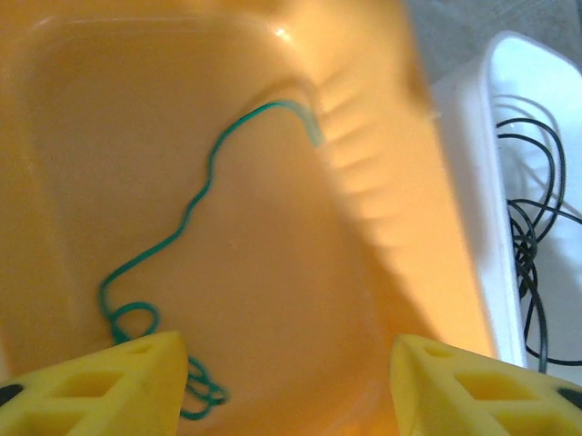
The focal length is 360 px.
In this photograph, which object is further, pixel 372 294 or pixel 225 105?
pixel 372 294

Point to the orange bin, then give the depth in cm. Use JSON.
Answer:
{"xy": [300, 273], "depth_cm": 18.9}

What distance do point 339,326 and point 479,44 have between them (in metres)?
0.29

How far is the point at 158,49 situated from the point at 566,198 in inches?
12.64

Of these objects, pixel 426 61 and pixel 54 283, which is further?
pixel 426 61

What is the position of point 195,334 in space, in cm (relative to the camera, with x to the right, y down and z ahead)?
(-3.9, 5.0, 15.7)

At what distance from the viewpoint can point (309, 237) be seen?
194mm

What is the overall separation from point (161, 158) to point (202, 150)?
20mm

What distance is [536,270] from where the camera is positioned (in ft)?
1.00

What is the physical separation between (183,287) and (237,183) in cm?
5.6

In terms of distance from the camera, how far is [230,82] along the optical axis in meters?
0.18

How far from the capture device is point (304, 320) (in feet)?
0.61

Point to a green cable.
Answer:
(192, 207)

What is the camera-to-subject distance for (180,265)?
0.16 meters

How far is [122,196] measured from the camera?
0.15m

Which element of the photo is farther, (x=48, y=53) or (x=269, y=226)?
(x=269, y=226)

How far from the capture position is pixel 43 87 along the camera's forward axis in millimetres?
136

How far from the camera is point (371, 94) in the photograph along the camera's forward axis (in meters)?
0.17

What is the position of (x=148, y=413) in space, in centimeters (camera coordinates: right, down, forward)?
(-2.7, 3.9, 7.1)
